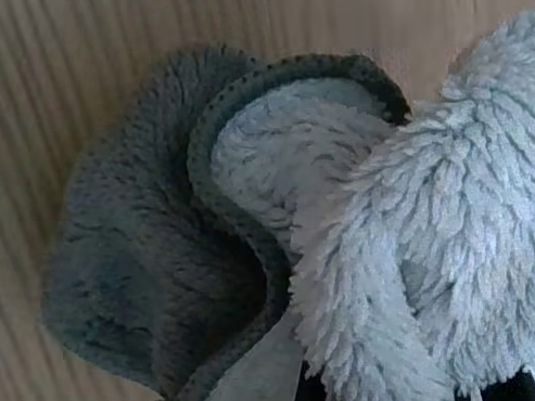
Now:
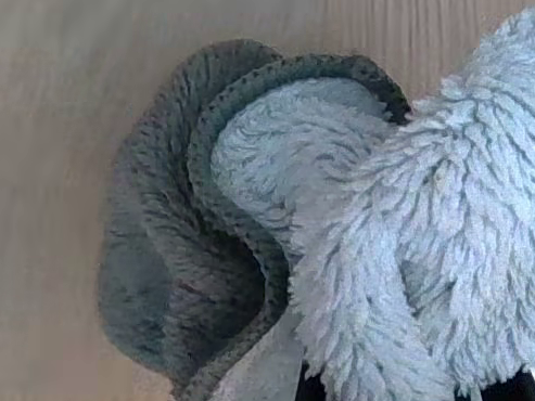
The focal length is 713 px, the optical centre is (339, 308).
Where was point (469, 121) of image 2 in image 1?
moved
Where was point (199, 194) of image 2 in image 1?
moved
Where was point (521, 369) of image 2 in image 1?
on the gripper
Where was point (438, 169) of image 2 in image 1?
moved
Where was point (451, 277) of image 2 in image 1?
moved
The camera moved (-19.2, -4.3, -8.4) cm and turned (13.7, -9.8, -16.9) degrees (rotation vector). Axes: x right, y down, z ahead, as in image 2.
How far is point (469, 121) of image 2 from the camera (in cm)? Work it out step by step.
Match in image 1: it moved, so can't triangulate
Depth: about 9.5 cm
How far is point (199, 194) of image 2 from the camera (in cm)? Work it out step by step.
Match in image 1: it moved, so can't triangulate
Depth: about 12.7 cm
